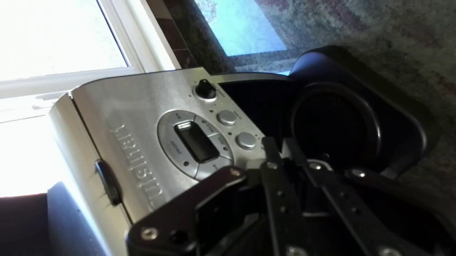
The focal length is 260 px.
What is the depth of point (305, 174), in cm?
12.4
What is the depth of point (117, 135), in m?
0.16
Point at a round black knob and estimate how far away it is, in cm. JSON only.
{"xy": [205, 90], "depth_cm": 19.8}
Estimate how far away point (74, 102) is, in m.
0.17
